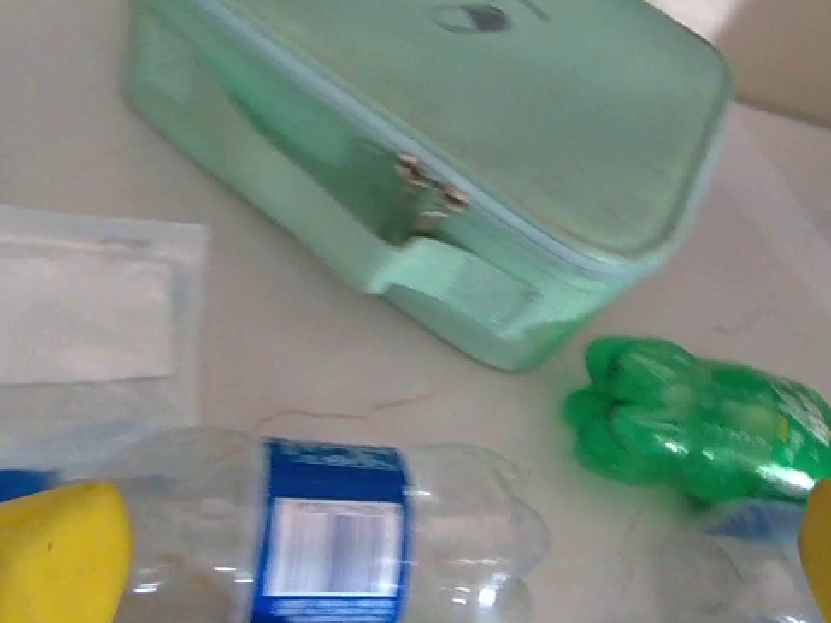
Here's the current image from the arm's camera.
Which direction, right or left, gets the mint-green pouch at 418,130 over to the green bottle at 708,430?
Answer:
right
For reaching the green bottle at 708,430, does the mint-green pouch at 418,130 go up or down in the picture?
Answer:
down
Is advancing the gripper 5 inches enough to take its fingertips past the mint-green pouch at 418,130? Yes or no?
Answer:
no
